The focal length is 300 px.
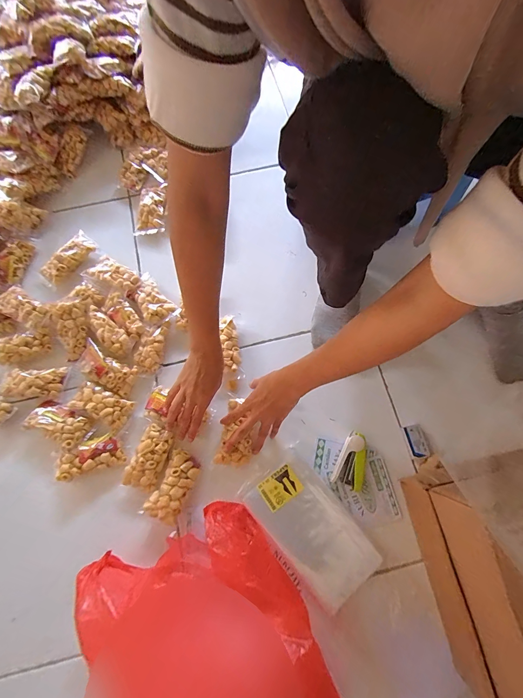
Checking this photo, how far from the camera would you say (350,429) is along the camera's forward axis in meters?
0.53

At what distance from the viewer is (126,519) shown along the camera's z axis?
19.45 inches

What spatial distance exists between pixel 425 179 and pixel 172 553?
1.916 ft

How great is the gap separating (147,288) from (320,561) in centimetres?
55.3

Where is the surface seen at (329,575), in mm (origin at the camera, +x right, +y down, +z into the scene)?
(104, 345, 463)

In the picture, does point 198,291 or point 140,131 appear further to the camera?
point 140,131

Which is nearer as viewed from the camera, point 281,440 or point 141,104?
point 281,440

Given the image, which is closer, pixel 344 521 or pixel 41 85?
pixel 344 521

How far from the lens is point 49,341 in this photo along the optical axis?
559 millimetres

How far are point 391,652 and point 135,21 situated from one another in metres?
1.26

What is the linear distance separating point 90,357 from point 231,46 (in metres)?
0.49

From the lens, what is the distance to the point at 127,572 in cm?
44.9

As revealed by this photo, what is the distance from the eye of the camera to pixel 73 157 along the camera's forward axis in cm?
66.5

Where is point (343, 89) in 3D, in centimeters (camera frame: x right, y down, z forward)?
(6.1, -19.1, 22.3)

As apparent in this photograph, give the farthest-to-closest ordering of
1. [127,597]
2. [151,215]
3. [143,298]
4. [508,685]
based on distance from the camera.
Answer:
[151,215]
[143,298]
[127,597]
[508,685]

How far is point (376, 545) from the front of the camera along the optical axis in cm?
46.9

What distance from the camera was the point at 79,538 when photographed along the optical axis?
49.7 centimetres

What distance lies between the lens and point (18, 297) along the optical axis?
56.2 cm

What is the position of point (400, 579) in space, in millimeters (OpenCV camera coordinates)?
(211, 349, 461)

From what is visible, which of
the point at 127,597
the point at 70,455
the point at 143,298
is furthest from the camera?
the point at 143,298

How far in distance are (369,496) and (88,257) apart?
69.1cm

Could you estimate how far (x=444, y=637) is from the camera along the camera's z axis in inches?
17.49

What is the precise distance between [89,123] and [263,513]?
858 millimetres
